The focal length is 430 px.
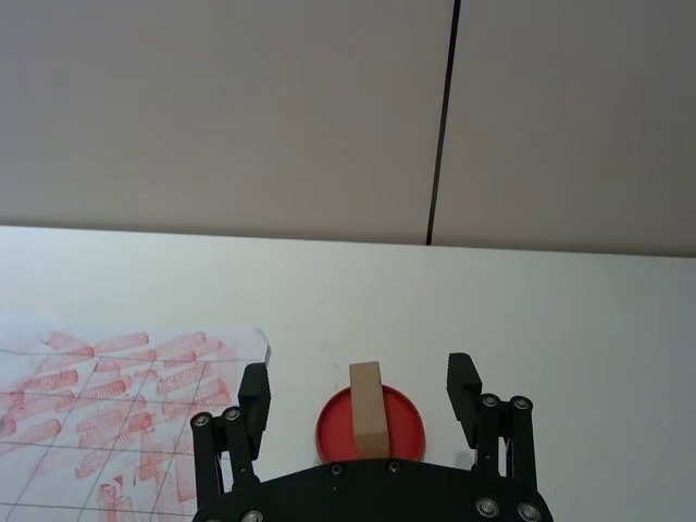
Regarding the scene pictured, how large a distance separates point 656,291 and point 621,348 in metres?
0.08

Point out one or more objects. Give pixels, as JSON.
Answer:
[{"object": "stamp", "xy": [368, 409]}]

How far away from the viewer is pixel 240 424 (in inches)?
5.68

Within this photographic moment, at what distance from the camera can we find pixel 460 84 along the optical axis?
33.7cm

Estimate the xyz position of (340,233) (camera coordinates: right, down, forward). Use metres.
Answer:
(-0.009, -0.027, 0.424)

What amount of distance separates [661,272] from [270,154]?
36.6 cm

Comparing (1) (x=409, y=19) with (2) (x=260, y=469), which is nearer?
(2) (x=260, y=469)

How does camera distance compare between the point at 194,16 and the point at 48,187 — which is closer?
the point at 194,16

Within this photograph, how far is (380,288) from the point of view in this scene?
358mm

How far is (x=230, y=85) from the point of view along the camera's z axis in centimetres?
35.3

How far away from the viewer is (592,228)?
0.40 metres

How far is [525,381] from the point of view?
11.70 inches

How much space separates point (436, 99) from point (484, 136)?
0.05 m

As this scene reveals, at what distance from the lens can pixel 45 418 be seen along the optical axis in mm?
272

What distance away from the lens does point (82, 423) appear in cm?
27.0

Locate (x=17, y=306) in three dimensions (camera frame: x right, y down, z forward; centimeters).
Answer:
(-26.9, 3.7, 34.3)

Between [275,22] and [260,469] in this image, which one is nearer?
[260,469]

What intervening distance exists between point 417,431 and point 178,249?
0.27 m
